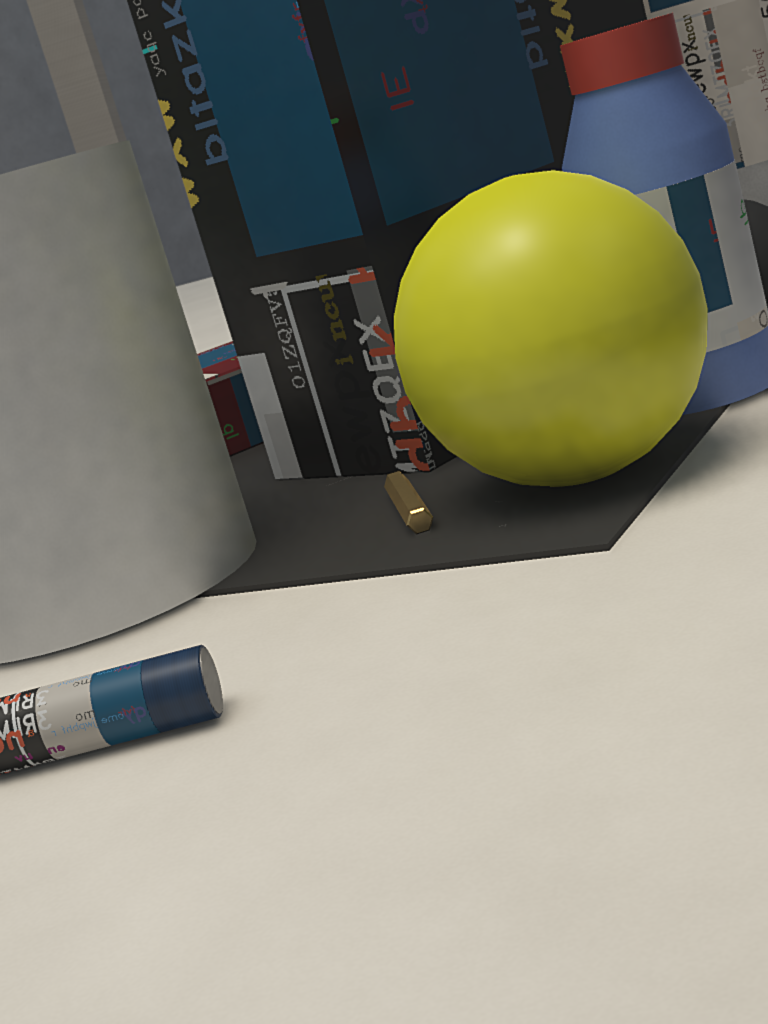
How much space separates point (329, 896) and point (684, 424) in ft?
0.71

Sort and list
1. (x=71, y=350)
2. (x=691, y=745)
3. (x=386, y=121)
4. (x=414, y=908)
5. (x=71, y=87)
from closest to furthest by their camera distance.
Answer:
(x=414, y=908)
(x=691, y=745)
(x=71, y=350)
(x=386, y=121)
(x=71, y=87)

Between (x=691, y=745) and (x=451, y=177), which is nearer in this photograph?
(x=691, y=745)

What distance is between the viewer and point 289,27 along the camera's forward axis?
398 mm

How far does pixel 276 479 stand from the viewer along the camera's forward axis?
0.47m

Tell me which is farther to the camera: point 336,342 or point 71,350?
point 336,342

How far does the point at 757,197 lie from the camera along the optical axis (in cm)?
56.4

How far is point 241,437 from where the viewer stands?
0.53 metres

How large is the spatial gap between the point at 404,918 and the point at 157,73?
29.9 centimetres

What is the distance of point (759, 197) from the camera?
1.852 feet

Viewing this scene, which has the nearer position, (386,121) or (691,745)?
(691,745)

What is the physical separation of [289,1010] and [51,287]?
0.20 m

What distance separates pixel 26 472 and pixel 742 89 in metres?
0.33

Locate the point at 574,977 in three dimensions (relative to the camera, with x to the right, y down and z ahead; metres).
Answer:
(0.022, 0.054, 0.181)

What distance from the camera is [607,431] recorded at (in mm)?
343

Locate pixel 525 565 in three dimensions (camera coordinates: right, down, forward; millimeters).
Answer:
(30, 11, 331)

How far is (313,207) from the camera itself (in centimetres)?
41.6

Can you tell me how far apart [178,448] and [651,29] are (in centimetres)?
15.9

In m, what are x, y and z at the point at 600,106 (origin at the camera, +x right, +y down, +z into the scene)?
(0.055, -0.104, 0.396)

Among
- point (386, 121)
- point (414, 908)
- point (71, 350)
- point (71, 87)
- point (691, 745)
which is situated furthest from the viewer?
point (71, 87)

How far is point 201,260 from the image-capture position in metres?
4.39

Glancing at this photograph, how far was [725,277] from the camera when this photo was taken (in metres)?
0.40

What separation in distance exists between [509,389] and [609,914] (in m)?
0.17
